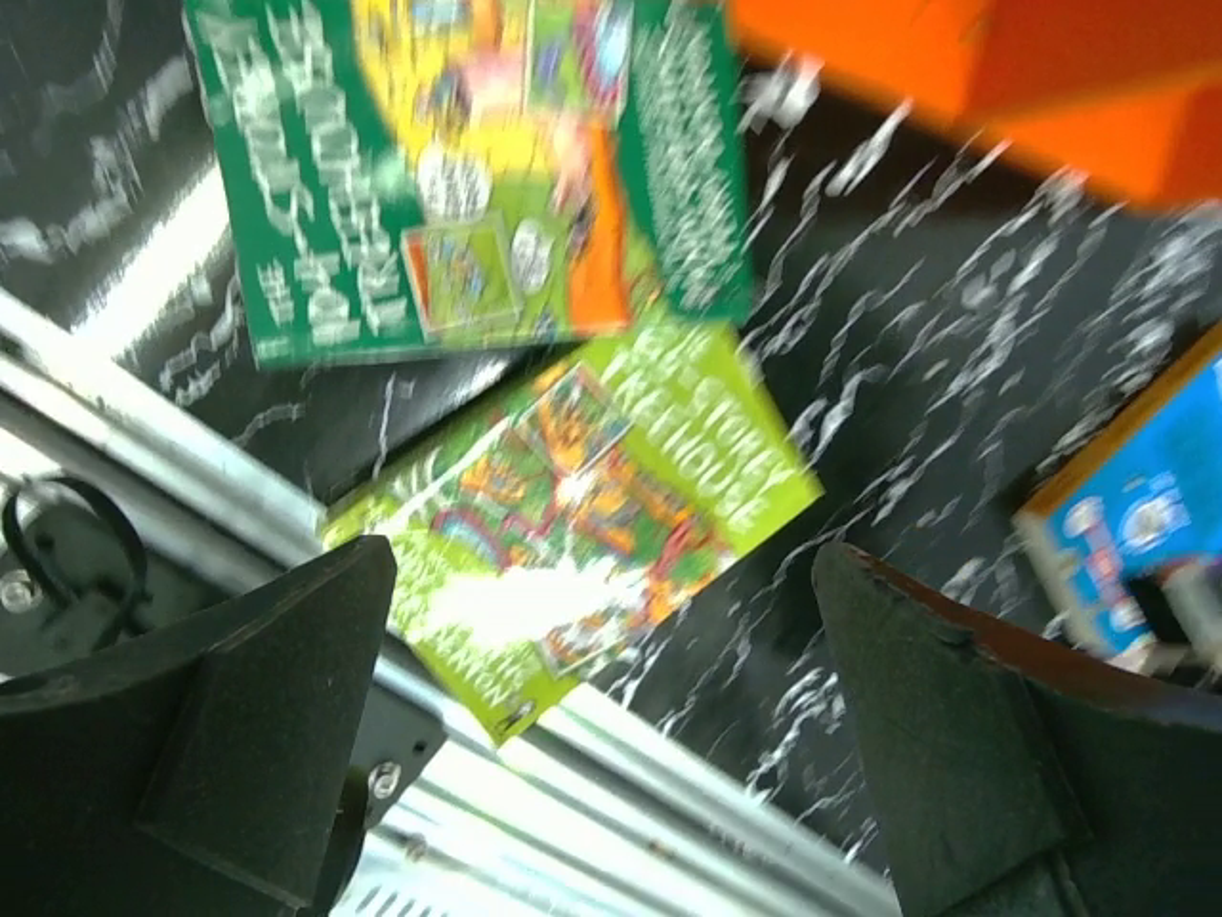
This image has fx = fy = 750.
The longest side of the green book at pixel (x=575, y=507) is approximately 19.8cm.
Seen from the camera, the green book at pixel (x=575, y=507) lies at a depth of 33.6cm.
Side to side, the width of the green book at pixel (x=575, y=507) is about 13.1cm.
